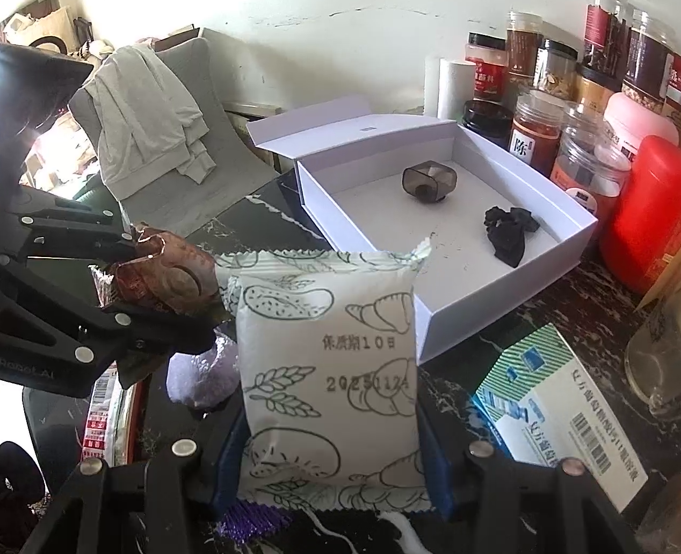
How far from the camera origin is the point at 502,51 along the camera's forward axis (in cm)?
37.9

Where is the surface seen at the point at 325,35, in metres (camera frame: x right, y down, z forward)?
(-0.030, -0.559, 0.613)

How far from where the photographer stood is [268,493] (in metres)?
0.078

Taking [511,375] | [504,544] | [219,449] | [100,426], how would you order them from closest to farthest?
[504,544]
[219,449]
[511,375]
[100,426]

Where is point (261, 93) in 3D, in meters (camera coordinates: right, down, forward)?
(-0.236, -0.567, 0.885)

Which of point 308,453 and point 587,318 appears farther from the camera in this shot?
point 587,318

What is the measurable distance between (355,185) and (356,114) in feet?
0.846

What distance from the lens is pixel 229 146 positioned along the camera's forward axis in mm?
916

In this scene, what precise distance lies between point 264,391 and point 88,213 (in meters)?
0.161

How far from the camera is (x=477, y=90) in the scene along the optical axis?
1.399 ft

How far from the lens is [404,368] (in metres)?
0.092

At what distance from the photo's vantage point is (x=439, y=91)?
0.418 m

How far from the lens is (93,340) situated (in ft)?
0.314

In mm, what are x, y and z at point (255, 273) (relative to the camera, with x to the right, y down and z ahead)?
(-28, -1, 107)

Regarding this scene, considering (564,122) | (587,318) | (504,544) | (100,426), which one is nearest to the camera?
(504,544)

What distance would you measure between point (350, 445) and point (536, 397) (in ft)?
0.389

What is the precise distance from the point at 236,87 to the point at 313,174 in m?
0.853

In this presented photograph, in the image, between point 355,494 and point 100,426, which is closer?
point 355,494

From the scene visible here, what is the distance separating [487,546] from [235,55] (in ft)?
3.785

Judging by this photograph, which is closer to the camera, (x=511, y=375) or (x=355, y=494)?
(x=355, y=494)

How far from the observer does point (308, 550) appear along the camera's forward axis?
0.497 ft

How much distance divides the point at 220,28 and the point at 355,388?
116.4 cm

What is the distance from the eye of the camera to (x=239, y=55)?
0.828m
